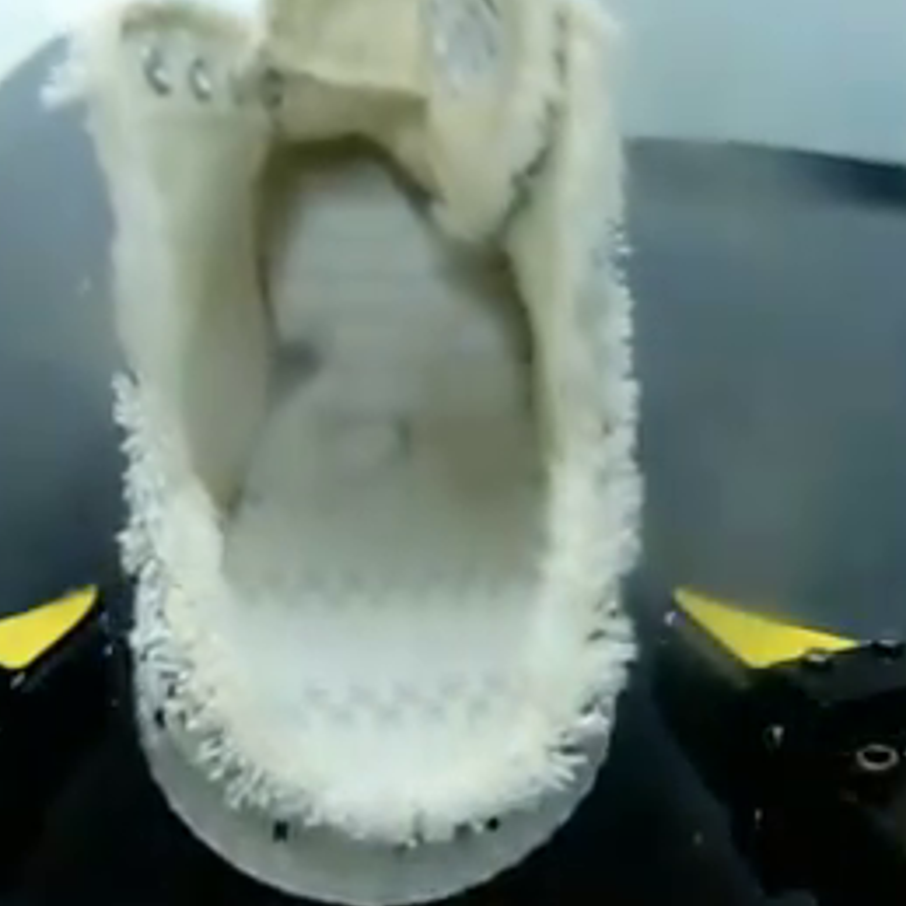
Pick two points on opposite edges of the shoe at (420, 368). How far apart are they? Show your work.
True span ≈ 7.4 cm
Endpoints: (115, 403), (626, 345)
Span in pixels = √((626 - 115)² + (403 - 345)²) = 514 px
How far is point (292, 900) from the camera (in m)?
0.09
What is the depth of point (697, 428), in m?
0.19
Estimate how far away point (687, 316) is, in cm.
23.5
